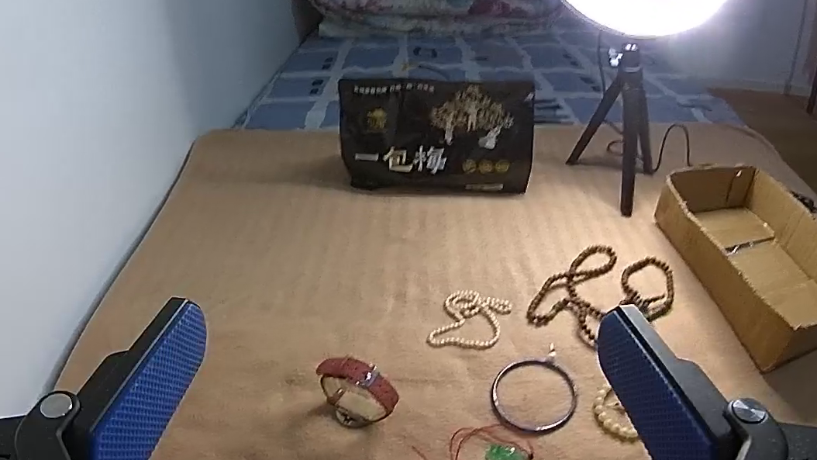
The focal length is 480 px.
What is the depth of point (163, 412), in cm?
8.4
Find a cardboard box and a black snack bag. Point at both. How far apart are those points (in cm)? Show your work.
Cardboard box: pixel (780, 277), depth ≈ 40.4 cm
Black snack bag: pixel (405, 133), depth ≈ 58.2 cm
Difference in the image plane ≈ 45.8 cm
Depth difference = 58.2 - 40.4 = 17.8 cm
Distance = √(difference in the image plane² + depth difference²) = √(45.8² + 17.8²) = 49.1 cm
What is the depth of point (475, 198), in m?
0.59
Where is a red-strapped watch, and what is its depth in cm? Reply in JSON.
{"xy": [371, 392], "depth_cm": 30.9}
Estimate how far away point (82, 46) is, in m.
0.43
